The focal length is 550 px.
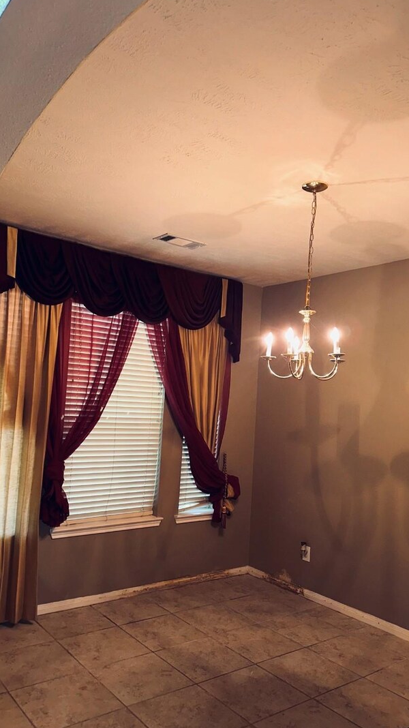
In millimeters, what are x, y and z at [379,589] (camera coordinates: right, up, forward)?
(1323, -1705, 4176)

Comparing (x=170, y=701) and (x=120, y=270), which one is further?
(x=120, y=270)

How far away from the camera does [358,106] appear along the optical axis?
2.10 meters

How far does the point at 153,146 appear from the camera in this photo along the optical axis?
252 cm

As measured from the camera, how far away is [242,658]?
3558 millimetres

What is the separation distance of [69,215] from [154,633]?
290 cm

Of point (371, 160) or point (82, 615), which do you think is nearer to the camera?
point (371, 160)

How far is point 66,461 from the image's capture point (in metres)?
4.24

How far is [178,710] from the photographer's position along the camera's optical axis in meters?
2.94

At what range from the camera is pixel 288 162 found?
2.63 meters

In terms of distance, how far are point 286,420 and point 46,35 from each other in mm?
3956

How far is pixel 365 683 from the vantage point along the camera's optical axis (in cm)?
331

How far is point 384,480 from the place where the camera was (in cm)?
422

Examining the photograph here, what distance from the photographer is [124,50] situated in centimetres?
184

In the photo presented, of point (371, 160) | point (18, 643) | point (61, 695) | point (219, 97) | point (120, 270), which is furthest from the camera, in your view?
point (120, 270)

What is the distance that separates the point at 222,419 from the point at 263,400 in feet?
1.62

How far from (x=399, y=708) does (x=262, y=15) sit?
11.1 ft

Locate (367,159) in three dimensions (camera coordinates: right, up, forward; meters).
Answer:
(0.75, 0.94, 2.55)

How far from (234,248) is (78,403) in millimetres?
1664

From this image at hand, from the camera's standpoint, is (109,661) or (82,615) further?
(82,615)

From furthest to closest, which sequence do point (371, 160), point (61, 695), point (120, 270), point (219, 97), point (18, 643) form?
1. point (120, 270)
2. point (18, 643)
3. point (61, 695)
4. point (371, 160)
5. point (219, 97)

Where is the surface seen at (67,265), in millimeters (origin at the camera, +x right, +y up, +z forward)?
(-1007, 726, 4090)

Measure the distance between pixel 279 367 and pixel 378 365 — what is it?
108 centimetres
